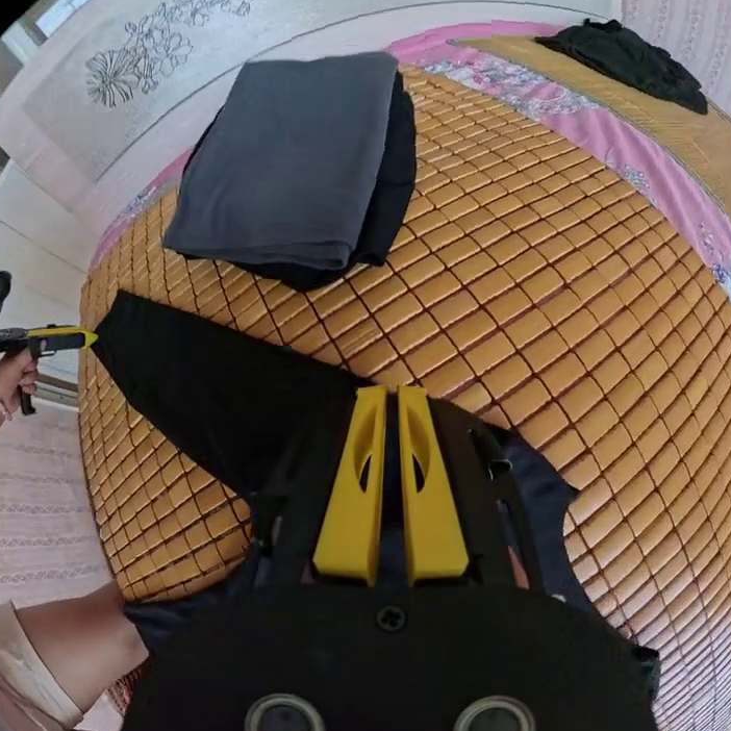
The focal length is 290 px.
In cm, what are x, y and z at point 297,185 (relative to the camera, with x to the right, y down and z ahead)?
(-7.0, -17.9, 25.9)

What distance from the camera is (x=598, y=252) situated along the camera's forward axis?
222mm

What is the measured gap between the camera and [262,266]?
28.6 cm

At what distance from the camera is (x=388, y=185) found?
0.270 meters

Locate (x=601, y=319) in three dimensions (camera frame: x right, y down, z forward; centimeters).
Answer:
(20.9, -4.6, 20.6)

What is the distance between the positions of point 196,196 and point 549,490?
0.453m

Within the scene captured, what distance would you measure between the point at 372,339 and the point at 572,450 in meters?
0.190

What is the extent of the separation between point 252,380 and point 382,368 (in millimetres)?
124

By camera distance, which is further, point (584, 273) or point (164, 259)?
point (164, 259)

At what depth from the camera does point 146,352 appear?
0.323 meters

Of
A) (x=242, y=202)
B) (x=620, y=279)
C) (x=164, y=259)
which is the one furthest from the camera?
(x=164, y=259)

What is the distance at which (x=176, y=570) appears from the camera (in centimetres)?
23.9

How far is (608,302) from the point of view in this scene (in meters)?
0.208

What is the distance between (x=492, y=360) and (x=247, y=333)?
239mm

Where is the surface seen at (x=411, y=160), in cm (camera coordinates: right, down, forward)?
(4.7, -23.5, 28.7)

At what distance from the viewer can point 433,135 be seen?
0.328 meters

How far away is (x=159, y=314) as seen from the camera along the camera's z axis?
1.099 feet

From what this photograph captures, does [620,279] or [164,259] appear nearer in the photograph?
[620,279]

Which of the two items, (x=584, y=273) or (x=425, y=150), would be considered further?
(x=425, y=150)

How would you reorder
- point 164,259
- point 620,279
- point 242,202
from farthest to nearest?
1. point 164,259
2. point 242,202
3. point 620,279

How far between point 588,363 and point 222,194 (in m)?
0.399

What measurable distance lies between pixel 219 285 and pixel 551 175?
0.424m

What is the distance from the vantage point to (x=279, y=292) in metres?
0.297
